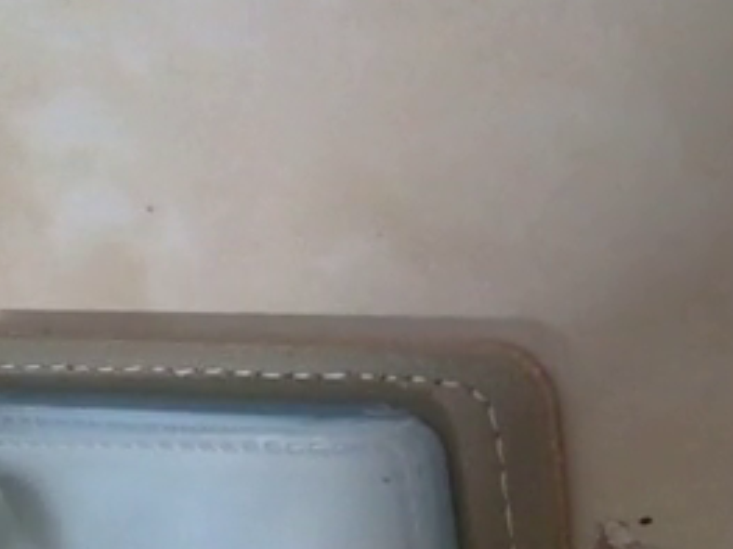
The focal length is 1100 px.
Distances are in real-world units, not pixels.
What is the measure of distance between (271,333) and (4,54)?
3.5 centimetres

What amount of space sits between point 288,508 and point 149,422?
0.048 feet

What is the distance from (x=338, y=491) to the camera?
86 mm

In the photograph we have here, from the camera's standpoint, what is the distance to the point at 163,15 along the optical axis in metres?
0.093

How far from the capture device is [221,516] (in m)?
0.093

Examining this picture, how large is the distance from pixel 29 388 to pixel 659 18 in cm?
6.5

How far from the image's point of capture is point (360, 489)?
85mm

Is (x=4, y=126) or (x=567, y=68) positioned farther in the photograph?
(x=4, y=126)

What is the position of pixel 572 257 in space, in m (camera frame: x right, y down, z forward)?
(0.015, -0.001, 0.079)

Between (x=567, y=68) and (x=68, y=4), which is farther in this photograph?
(x=68, y=4)

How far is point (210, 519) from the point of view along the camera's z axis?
0.308ft

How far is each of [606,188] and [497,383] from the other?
0.017 m

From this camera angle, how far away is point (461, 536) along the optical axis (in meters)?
0.083

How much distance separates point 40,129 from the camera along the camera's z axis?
0.103m

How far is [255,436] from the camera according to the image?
89 millimetres

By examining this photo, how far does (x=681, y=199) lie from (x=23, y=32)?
6.0 cm

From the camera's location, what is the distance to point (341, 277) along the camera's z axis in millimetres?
90

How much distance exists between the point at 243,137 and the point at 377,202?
13mm

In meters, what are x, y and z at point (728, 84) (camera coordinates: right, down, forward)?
(0.024, -0.012, 0.071)

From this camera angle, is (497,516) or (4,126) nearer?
(497,516)

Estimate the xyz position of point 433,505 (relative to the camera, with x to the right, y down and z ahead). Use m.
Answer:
(0.005, 0.018, 0.082)
